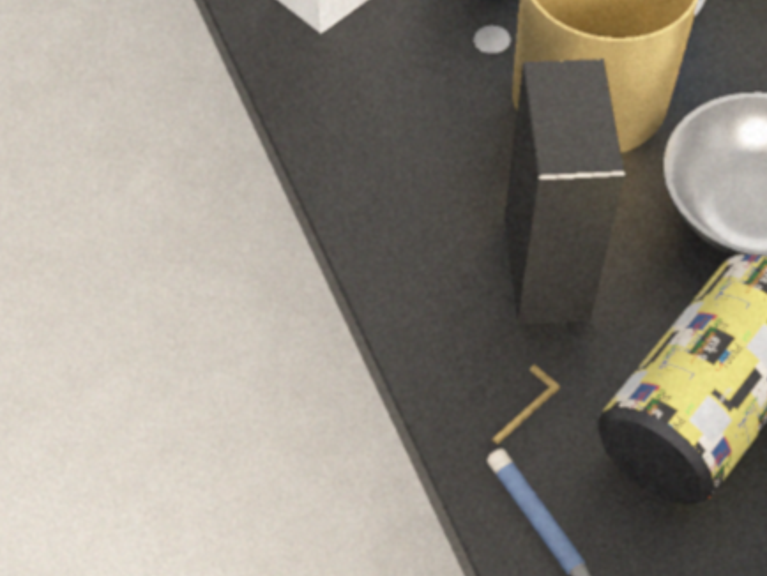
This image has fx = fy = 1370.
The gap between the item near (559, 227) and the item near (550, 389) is 1 inch.
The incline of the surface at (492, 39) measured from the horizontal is 0°.
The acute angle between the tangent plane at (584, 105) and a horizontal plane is 0°.
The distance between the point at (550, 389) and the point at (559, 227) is 4 inches.
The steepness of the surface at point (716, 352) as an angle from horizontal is 5°.
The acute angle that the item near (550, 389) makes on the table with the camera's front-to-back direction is 46°.
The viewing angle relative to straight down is 34°.
